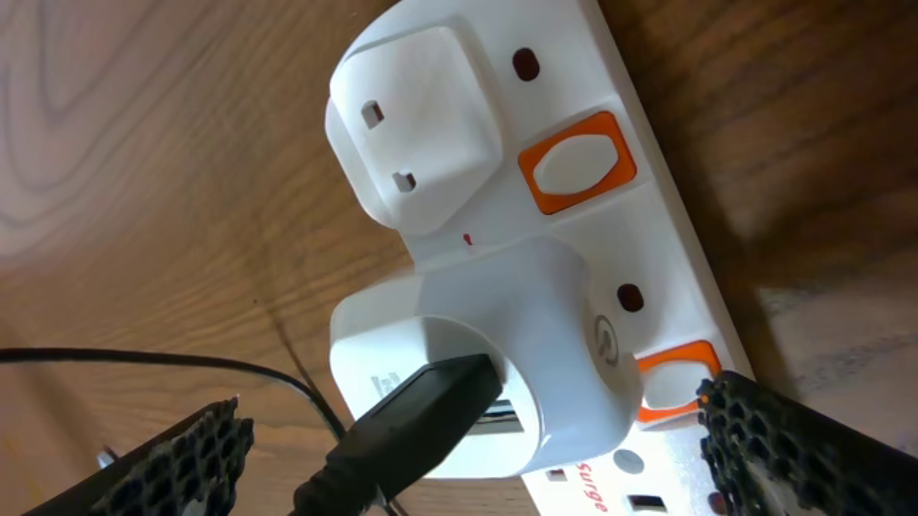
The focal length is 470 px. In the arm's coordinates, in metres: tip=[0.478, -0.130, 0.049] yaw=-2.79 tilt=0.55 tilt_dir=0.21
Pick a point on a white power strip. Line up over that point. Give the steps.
White power strip: pixel (492, 141)
Spot straight below the gripper: (454, 426)
Offset right in the picture ≈ -0.008 m (measured in the arm's xy plane; from this camera angle, the point appears right of the landing spot)
Offset up in the picture ≈ 0.054 m
Picture right, in the arm's axes = (cos(yaw), sin(yaw)) = (cos(-2.79), sin(-2.79)) = (-0.939, -0.344)
Picture up, in the arm's axes = (-sin(yaw), cos(yaw)) = (0.344, -0.939)
Move = offset right · picture right + offset up · picture up = -0.008 · (-0.939, -0.344) + 0.054 · (0.344, -0.939) = (0.026, -0.048) m
New position = tip + move = (0.478, -0.130) + (0.026, -0.048) = (0.504, -0.178) m
Length of the move = √(0.026² + (-0.048)²) = 0.055 m
Already lined up (within 0.02 m)? 0.055 ≥ 0.02, so no
